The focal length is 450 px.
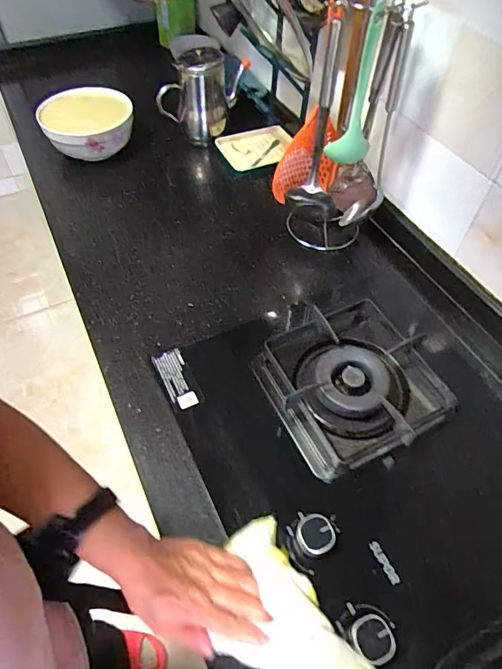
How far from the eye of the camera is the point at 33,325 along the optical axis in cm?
173.7

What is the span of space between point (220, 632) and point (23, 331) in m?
1.572

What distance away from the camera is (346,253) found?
0.826m

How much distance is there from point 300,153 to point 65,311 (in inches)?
50.45

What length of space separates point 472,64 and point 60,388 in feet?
4.743

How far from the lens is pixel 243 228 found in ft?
2.866

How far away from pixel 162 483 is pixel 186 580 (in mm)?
136

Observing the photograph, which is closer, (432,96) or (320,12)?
(432,96)

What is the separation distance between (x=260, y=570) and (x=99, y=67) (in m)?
1.222

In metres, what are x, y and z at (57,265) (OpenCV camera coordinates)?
(-0.785, -0.280, 1.800)

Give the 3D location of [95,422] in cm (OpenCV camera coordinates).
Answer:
(-52.9, 29.9, 152.2)

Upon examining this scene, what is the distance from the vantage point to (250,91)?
3.215 ft

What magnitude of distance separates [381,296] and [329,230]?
162 mm

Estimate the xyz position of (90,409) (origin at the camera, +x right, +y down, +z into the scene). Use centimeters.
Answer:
(-54.8, 25.5, 152.5)

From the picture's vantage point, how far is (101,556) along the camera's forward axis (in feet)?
1.385

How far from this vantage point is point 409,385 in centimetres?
66.4

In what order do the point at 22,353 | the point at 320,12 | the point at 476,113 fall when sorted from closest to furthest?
the point at 476,113 < the point at 320,12 < the point at 22,353

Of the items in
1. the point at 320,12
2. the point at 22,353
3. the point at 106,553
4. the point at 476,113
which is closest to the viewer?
the point at 106,553

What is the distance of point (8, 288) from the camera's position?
177.9 cm

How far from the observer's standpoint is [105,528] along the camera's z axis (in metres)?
0.430

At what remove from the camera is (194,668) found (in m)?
1.053

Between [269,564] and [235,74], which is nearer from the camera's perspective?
[269,564]

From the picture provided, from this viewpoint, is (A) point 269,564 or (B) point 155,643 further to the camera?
(B) point 155,643
